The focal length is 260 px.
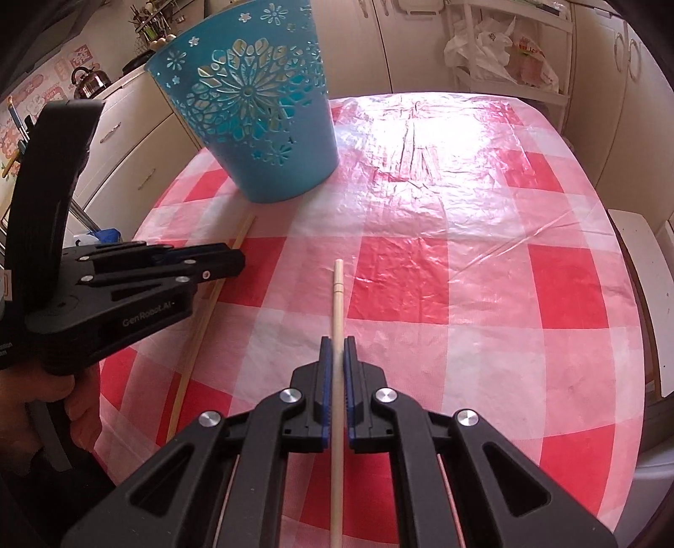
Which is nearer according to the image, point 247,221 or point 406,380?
point 406,380

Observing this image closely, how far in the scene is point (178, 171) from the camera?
45.63 inches

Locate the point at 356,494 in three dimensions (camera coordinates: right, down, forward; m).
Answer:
(0.008, 0.100, 0.092)

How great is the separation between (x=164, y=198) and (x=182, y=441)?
341 mm

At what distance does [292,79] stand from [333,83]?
987 millimetres

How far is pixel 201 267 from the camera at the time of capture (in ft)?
0.43

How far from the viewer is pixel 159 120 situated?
930mm

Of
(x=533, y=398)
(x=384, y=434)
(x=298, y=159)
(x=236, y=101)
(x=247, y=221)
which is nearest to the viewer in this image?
(x=384, y=434)

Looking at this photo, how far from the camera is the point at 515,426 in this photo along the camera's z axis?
0.286ft

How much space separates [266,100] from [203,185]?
0.593ft

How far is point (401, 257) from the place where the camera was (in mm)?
154

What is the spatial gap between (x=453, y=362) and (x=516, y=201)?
0.13 metres

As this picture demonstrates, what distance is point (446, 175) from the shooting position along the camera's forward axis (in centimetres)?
18.0

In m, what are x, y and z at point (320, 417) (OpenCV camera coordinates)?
(-0.006, 0.042, 0.073)

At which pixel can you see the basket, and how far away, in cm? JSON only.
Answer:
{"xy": [261, 122], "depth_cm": 14.4}

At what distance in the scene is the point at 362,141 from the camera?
231 millimetres

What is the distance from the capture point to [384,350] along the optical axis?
0.415 ft
